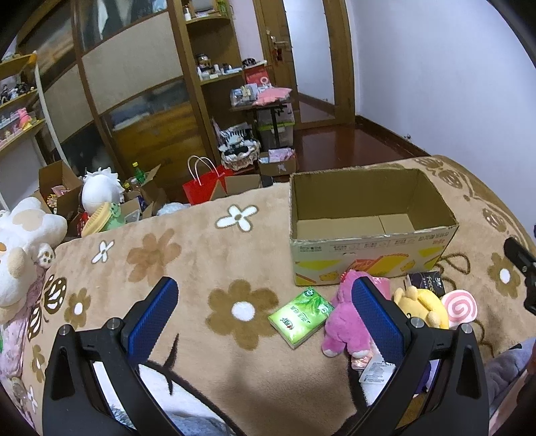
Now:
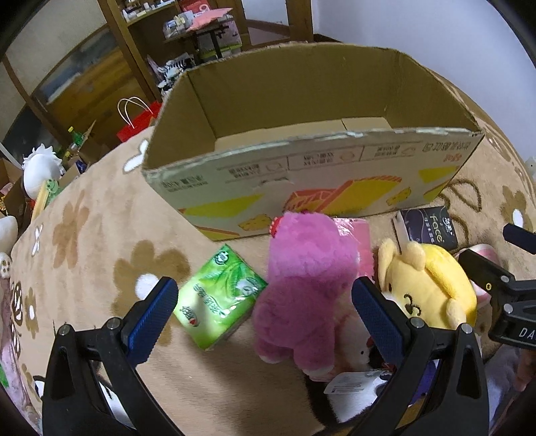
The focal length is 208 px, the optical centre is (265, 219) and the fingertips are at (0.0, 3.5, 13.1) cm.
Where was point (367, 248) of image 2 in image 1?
[388, 294]
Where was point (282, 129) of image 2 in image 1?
[342, 220]
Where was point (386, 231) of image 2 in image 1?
[400, 286]
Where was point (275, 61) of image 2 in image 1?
[346, 178]
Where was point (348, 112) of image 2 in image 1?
[385, 210]
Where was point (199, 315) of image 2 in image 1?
[294, 323]
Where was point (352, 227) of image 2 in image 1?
[381, 282]
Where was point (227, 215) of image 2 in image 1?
[318, 269]
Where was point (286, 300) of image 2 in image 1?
[346, 316]
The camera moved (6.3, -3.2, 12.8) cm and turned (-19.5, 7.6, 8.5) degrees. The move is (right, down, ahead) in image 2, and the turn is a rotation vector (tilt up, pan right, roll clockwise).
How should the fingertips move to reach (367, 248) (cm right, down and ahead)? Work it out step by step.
In image 1: (388, 294)
Lens distortion: too large to triangulate
Depth ≈ 15.2 cm
Right of the camera ≈ 8.2 cm
Down from the camera ≈ 2.3 cm
From the fingertips = (right, down, depth) - fingertips = (8.2, 2.3, 15.2) - (0.0, 3.5, 13.1) = (8.2, -1.2, 2.1) cm
Would closing now pinch that exact spot? no
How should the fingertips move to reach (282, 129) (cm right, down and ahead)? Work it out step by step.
In image 1: (342, 220)
Lens distortion: too large to triangulate
Depth ≈ 24.0 cm
Right of the camera ≈ 2.1 cm
Down from the camera ≈ -11.2 cm
From the fingertips = (right, down, depth) - fingertips = (2.1, -11.2, 24.0) - (0.0, 3.5, 13.1) = (2.1, -14.7, 10.9) cm
Would closing now pinch that exact spot? no
